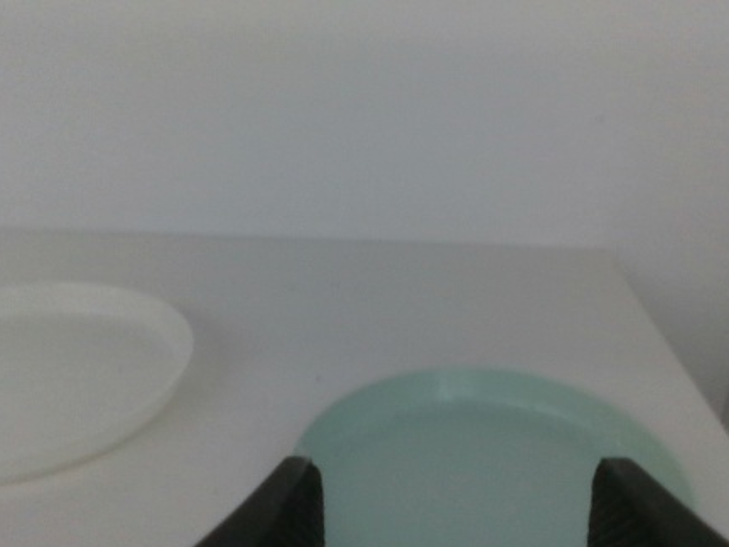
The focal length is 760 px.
In the pointing direction, the distance still to close between the jaws and the pale mint green bowl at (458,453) is 24 centimetres.
The pale mint green bowl is positioned to the gripper's right.
